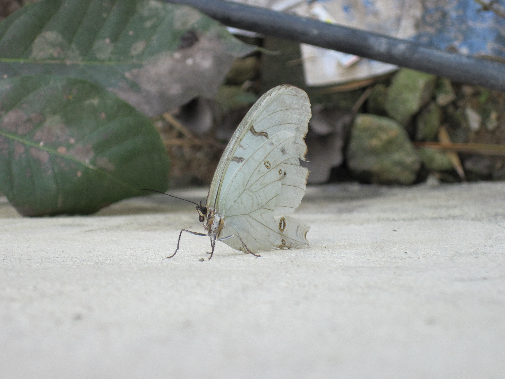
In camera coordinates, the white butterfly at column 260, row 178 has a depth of 9.9 inches.
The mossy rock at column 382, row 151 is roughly 2.1 inches across.
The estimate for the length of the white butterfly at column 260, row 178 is 2.8 inches.
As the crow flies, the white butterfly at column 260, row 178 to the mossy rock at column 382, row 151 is 9.7 inches.
